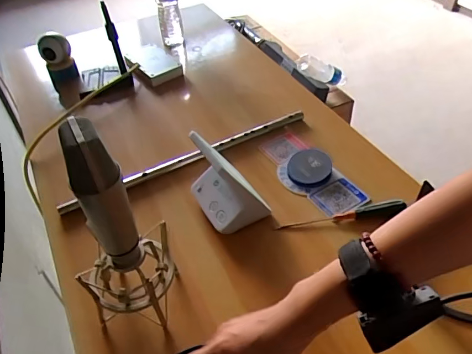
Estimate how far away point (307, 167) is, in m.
0.742
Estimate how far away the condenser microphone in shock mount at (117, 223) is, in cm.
48.4
